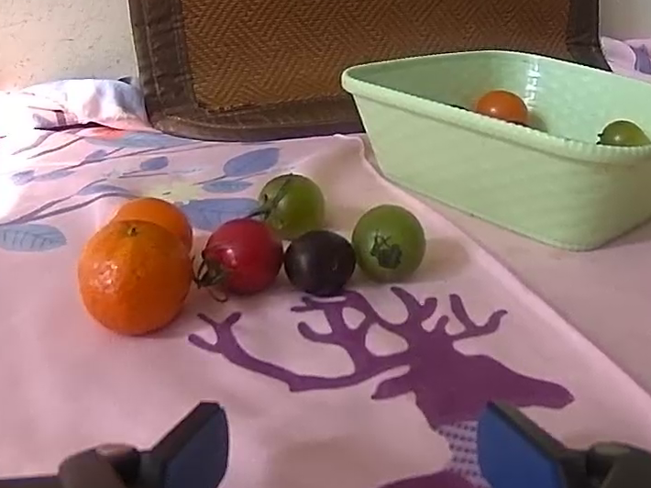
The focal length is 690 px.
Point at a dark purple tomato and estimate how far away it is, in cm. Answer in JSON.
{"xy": [320, 262], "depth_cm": 23.9}
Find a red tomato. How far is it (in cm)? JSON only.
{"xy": [244, 256], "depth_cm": 23.7}
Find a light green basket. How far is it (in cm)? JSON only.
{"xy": [540, 178], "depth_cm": 27.0}
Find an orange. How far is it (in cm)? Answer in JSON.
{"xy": [134, 276], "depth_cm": 20.4}
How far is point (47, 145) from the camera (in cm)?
39.9
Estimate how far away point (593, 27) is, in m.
0.556
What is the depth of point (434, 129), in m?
0.299
